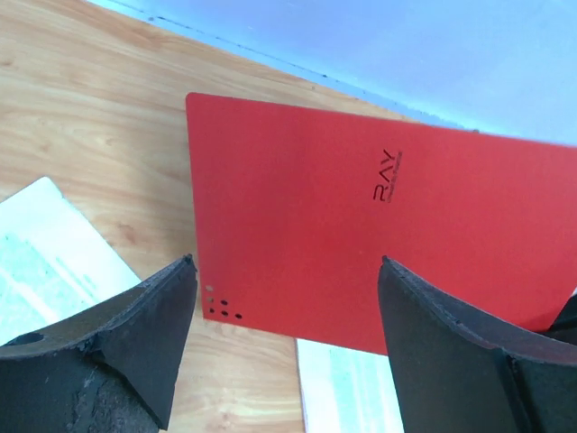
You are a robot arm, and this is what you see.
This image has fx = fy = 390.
Question: distance from pixel (417, 170) to the folder located at (406, 234)?
1) 3.4cm
2) 1.3cm
3) 2.1cm
4) 5.4cm
Answer: 4)

Question: Any idea how far pixel (486, 126) is from pixel (6, 32)?
1) 561.8cm
2) 277.1cm
3) 67.4cm
4) 136.7cm
Answer: 3)

Question: How far into the scene is the folder located at (406, 234), counting from the camera?
1) 28.9cm
2) 57.3cm
3) 14.6cm
4) 7.3cm
Answer: 1)

Question: I'd like to know which is nearer the camera: pixel (6, 32) or pixel (417, 170).
1) pixel (417, 170)
2) pixel (6, 32)
Answer: 1)

Question: Of the two, pixel (486, 126) and pixel (260, 165), which is closest to the camera?
1) pixel (260, 165)
2) pixel (486, 126)
Answer: 1)

